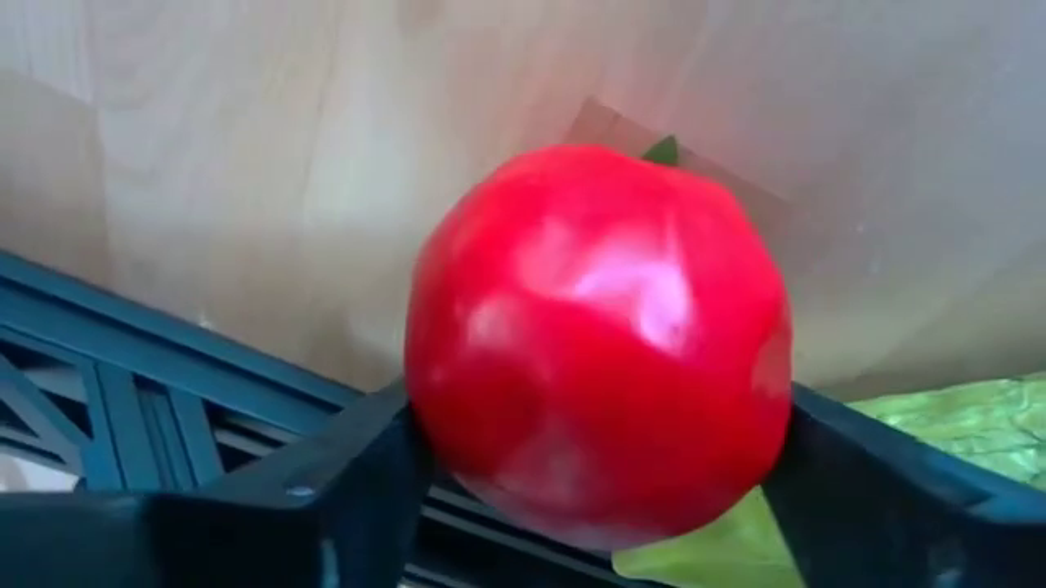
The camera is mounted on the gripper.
From the viewpoint of this photo, the red tomato is 7.2 cm away.
For the red tomato, the width is 6.0 cm.
